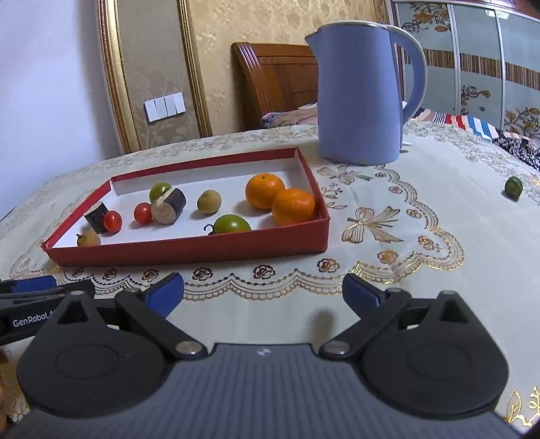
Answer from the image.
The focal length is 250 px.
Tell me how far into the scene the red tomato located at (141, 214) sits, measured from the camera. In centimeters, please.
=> 28.5 cm.
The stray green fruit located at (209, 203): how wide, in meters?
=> 0.026 m.
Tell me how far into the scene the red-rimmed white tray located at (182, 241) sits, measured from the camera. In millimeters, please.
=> 202 mm.
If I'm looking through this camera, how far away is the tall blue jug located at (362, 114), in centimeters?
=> 34.0 cm.
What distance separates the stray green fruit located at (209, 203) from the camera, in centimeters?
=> 28.0 cm.
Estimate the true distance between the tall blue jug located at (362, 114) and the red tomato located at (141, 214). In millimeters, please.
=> 342 mm.
